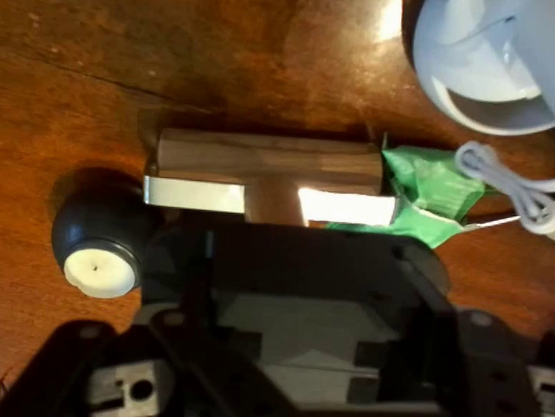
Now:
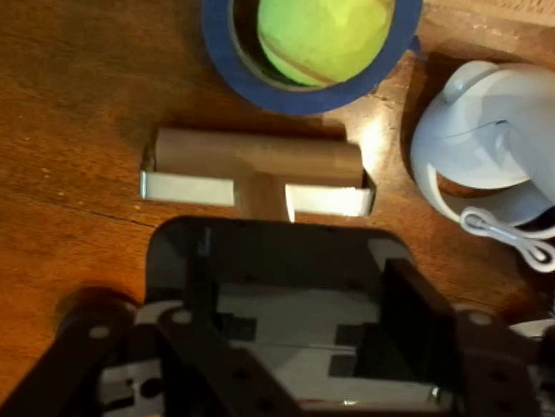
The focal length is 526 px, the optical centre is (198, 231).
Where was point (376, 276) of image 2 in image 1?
moved
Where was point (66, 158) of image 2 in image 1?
[60, 1]
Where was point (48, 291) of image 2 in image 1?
[41, 170]
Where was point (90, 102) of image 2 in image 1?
out of view
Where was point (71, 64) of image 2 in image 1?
out of view
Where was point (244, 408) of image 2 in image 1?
on the gripper
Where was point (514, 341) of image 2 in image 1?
on the gripper
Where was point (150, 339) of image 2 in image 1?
on the gripper
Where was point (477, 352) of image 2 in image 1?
on the gripper
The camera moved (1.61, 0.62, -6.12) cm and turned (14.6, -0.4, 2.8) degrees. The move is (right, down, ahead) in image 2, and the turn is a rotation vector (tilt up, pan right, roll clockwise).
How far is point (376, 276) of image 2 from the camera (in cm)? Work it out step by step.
Match in image 1: it moved, so can't triangulate
Depth by eye: about 15.3 cm
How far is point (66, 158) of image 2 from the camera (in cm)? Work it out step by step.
Match in image 1: (60, 1)
Lens distortion: small
With the camera's turn undone = (60, 1) rotated by (-14.6, 0.4, -2.8) degrees = (66, 154)
Shift in y = 154 - 158 = -4 px, too small to triangulate
Depth by eye: about 33.2 cm
